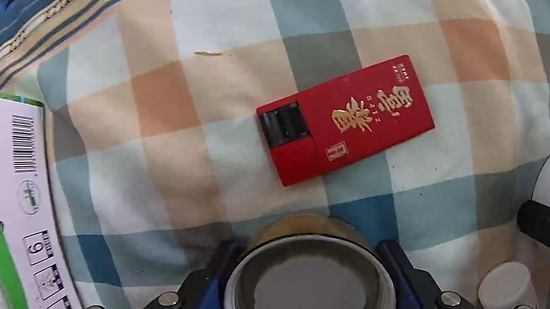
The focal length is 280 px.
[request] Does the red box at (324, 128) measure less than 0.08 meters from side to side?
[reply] yes
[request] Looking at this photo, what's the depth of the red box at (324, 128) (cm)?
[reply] Approximately 10.5 centimeters.
